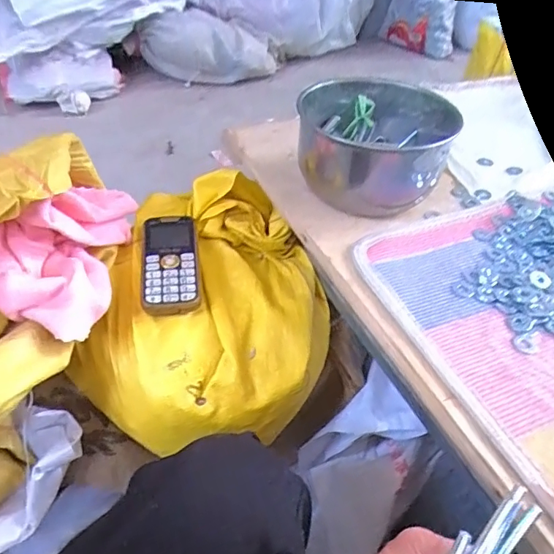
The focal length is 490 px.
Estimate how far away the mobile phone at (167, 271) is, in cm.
52.1
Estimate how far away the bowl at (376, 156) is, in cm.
54.3
